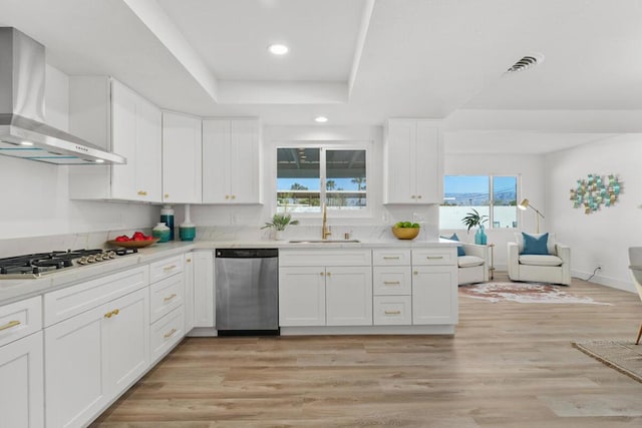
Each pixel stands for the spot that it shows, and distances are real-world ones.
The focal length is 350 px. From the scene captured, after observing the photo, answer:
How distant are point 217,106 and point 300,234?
1.62 meters

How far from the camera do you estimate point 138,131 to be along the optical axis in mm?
3039

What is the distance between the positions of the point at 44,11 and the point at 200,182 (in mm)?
2036

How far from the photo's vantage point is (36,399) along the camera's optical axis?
5.02ft

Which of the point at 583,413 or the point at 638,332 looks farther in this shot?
the point at 638,332

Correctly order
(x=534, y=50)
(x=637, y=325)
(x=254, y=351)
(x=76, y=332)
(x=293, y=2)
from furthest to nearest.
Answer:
1. (x=637, y=325)
2. (x=254, y=351)
3. (x=534, y=50)
4. (x=293, y=2)
5. (x=76, y=332)

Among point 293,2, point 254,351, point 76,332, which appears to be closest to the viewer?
point 76,332

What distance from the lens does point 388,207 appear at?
162 inches

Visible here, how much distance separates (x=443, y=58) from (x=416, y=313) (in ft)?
7.49

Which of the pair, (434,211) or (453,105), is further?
(434,211)

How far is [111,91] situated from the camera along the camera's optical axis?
2.65 m

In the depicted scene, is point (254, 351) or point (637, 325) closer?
point (254, 351)

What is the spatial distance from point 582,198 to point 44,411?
7.84 meters

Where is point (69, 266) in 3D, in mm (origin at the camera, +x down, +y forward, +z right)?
(274, 1861, -1319)

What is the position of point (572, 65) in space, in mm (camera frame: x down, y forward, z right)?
(-1235, 2951, 2091)

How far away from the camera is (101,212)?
2963 mm

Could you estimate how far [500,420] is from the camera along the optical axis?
205cm

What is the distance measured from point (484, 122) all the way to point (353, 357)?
3339 millimetres

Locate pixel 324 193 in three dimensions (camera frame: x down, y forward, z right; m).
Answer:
(-0.24, 4.20, 0.04)

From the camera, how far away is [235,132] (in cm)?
379

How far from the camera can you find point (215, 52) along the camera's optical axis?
2.82 metres

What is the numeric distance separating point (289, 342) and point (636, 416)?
8.09 ft

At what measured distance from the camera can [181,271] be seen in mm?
3143
